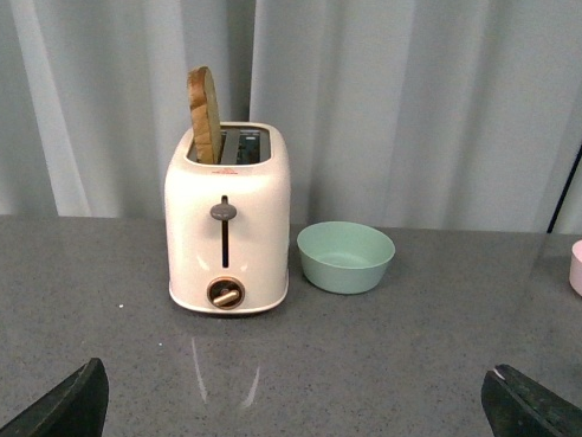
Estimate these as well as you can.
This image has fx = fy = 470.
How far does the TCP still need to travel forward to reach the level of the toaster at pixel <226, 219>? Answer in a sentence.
The approach-axis offset between the TCP and the toaster at pixel <226, 219> is 325 mm.

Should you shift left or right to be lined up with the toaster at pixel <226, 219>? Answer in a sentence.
Relative to my fingers, the toaster at pixel <226, 219> is on my left.

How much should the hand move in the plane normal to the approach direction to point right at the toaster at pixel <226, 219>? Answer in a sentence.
The in-plane displacement from the gripper axis to the toaster at pixel <226, 219> amounts to 29 mm left and 100 mm down.

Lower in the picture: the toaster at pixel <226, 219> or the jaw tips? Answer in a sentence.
In the picture, the jaw tips appear lower than the toaster at pixel <226, 219>.

